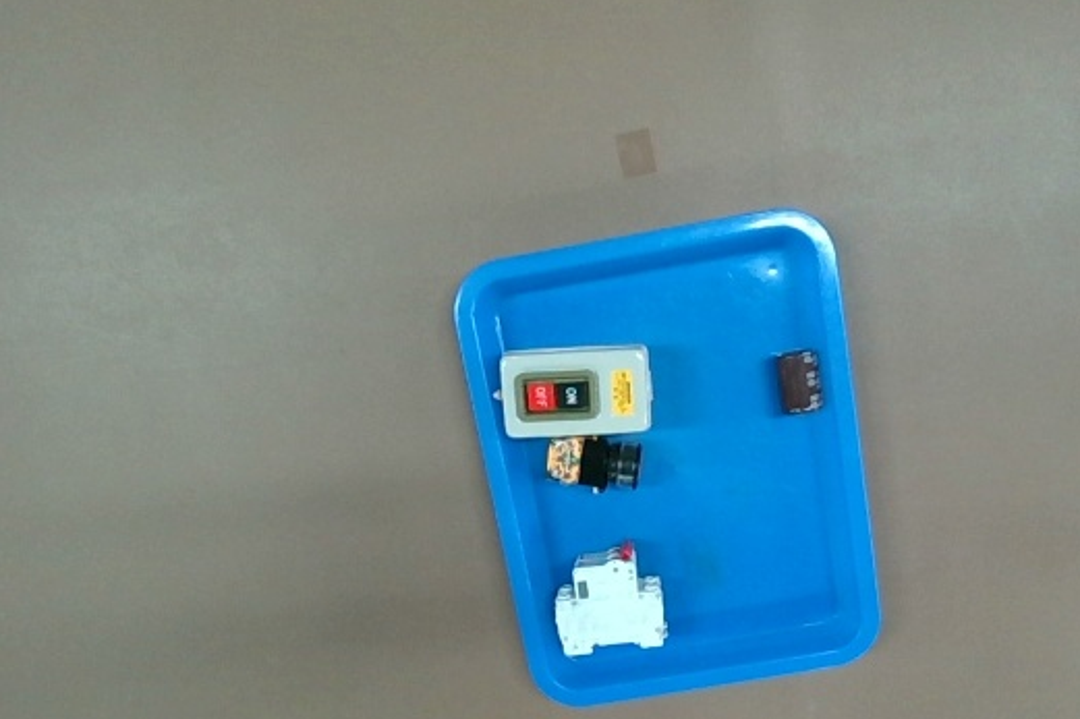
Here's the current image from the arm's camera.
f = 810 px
Determine whether the blue tray located at x=745, y=514 is wider than 60 cm. Answer: No.
